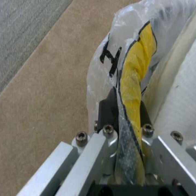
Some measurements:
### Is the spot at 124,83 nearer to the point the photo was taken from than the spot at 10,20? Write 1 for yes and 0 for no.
1

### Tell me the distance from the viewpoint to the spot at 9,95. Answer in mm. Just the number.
474

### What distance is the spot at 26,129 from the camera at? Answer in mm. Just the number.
428

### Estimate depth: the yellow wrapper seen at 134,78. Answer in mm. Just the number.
108

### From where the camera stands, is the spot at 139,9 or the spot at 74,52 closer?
spot at 139,9

